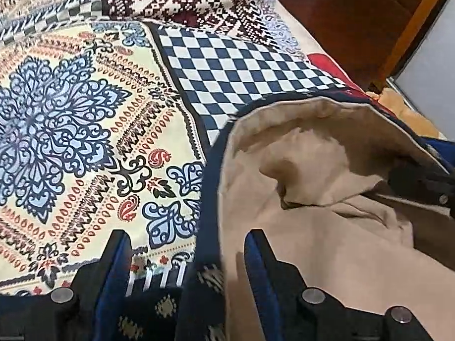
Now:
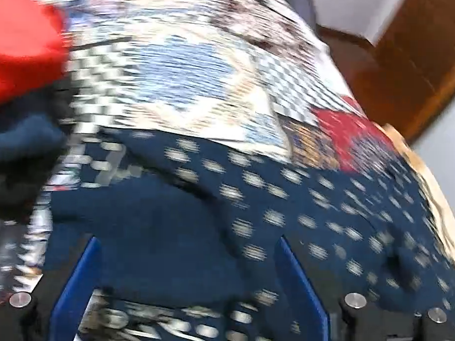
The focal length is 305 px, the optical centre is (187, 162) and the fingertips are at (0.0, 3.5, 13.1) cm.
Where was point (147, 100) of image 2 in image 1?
out of view
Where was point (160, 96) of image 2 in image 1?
[11, 190]
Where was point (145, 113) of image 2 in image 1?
out of view
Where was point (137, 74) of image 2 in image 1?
out of view
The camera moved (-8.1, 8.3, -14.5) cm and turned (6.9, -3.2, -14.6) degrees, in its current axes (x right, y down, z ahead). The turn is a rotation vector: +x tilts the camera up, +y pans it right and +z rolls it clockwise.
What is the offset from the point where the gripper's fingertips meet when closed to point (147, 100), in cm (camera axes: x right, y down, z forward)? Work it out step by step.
Match in image 1: out of view, so can't triangulate
Depth by eye ≈ 32.6 cm
Right of the camera = (x - centre x) * depth / focal length = (147 - 187) * 32.6 / 305 = -4.3 cm
Down from the camera = (y - centre y) * depth / focal length = (100 - 162) * 32.6 / 305 = -6.6 cm
Offset = (right, down, depth) - fingertips = (-4.3, -6.6, 32.6) - (0.0, 3.5, 13.1) = (-4.3, -10.1, 19.5) cm
Between the fingers? no
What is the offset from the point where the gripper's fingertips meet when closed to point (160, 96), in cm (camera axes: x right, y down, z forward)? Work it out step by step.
Match in image 1: (11, 190)
Lens distortion: too large to triangulate
Depth by eye ≈ 32.8 cm
Right of the camera = (x - centre x) * depth / focal length = (160 - 187) * 32.8 / 305 = -2.9 cm
Down from the camera = (y - centre y) * depth / focal length = (96 - 162) * 32.8 / 305 = -7.1 cm
Offset = (right, down, depth) - fingertips = (-2.9, -7.1, 32.8) - (0.0, 3.5, 13.1) = (-2.9, -10.6, 19.7) cm
Between the fingers? no
